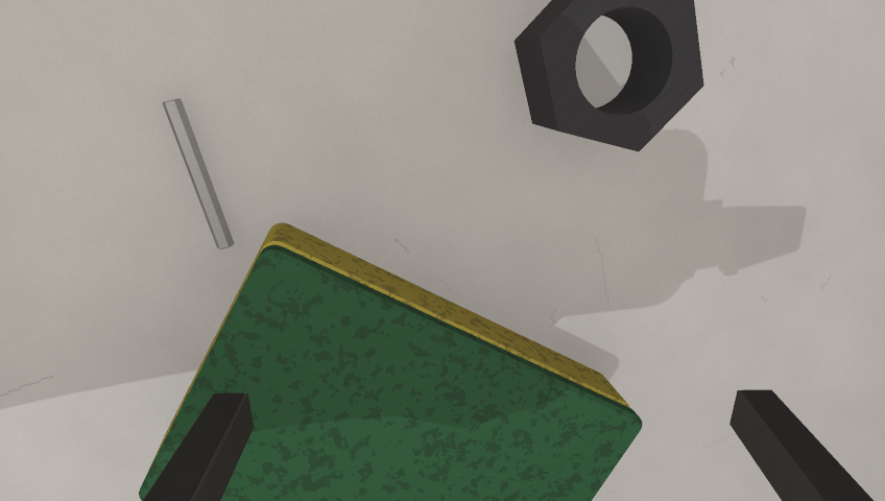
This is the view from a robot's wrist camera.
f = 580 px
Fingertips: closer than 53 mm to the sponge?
yep
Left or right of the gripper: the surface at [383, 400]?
left
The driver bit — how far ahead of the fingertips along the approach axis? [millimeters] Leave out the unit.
35
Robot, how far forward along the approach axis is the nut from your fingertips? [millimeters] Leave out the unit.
49
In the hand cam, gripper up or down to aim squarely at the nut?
up
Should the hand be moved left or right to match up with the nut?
right
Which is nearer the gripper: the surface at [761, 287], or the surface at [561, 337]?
surface at [561, 337]
